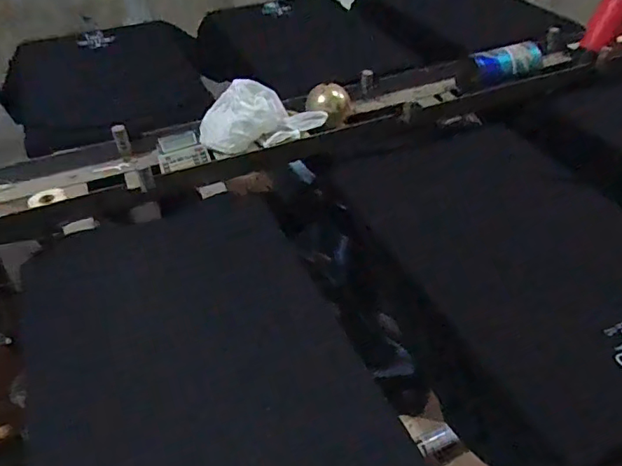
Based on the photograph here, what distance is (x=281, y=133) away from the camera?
1.028m

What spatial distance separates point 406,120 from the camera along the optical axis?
1114mm

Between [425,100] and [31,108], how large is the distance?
117.0 centimetres

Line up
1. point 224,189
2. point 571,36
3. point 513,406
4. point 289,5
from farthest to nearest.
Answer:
point 289,5
point 571,36
point 513,406
point 224,189

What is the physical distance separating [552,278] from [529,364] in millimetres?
194

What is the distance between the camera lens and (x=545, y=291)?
1.020m

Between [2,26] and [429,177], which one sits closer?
[429,177]

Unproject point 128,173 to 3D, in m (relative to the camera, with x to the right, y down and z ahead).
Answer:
(-0.365, -0.118, 1.033)

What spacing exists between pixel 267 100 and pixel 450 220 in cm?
47.5

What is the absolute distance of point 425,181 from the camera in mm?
1156

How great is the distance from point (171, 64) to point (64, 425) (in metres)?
0.982

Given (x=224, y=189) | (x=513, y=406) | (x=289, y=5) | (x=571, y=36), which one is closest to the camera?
(x=224, y=189)

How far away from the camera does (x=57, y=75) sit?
153.8 centimetres

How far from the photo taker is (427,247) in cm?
117.6

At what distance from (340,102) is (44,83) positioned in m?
0.989

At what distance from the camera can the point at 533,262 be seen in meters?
1.044

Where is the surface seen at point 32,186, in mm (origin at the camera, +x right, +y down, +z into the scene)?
(-554, -93, 1028)

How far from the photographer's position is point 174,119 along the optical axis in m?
1.486

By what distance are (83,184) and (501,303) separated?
882mm

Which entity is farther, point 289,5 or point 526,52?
point 289,5

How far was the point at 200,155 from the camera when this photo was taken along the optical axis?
103.3 cm

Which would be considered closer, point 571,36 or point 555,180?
point 555,180

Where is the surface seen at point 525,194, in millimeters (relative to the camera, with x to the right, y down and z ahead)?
(439, -78, 1057)
